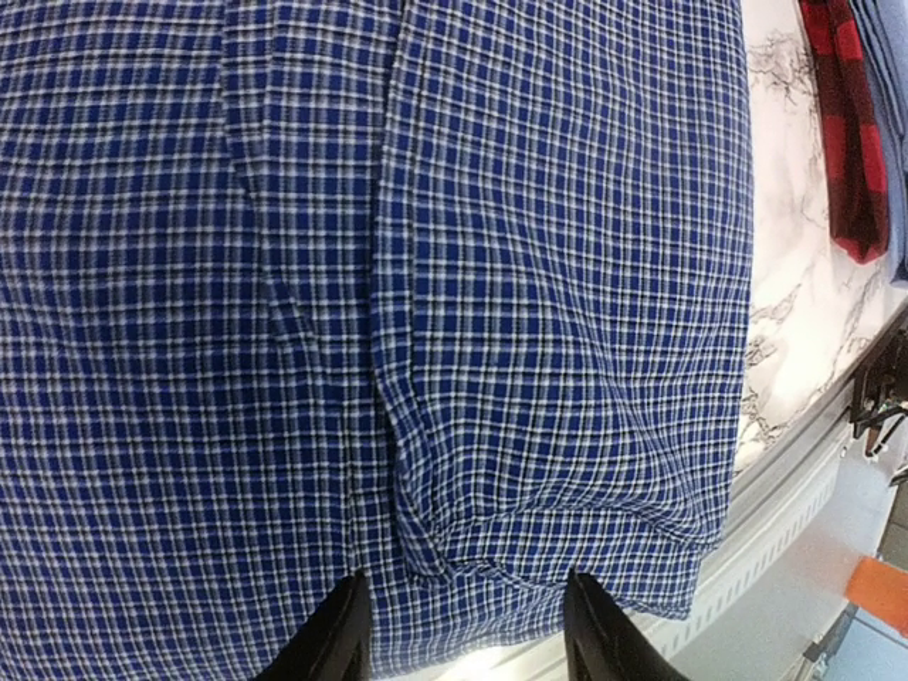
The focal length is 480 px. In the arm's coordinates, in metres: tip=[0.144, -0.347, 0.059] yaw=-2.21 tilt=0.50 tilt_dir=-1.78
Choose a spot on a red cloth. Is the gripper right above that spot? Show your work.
Red cloth: at (856, 169)
Spot straight below the gripper: (401, 508)
Gap right in the image: about 0.274 m
Gap up in the image: about 0.125 m
Image right, in the arm's axes = (cos(yaw), sin(yaw)) = (cos(-2.21), sin(-2.21)) = (-0.597, -0.803)
Image up, in the arm's axes = (-sin(yaw), cos(yaw)) = (0.803, -0.597)
Move = gap right * image right + gap up * image up = 0.274 * (-0.597, -0.803) + 0.125 * (0.803, -0.597) = (-0.063, -0.295) m
Target = tip + move = (0.144, -0.347) + (-0.063, -0.295) = (0.081, -0.642) m
Length of the move = sqrt((-0.063)^2 + (-0.295)^2) = 0.302 m
Lined up (within 0.02 m)? 0.302 >= 0.02, so no
